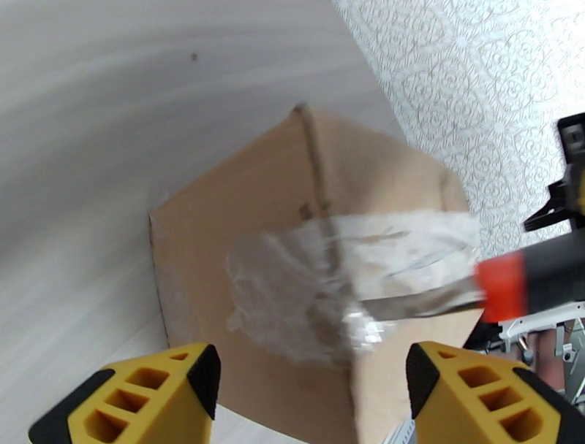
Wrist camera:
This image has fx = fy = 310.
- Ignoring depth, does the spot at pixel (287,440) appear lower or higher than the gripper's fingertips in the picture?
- lower
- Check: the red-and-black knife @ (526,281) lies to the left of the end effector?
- no
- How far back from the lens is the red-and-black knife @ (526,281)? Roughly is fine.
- 6cm
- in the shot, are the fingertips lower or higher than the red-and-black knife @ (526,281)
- lower
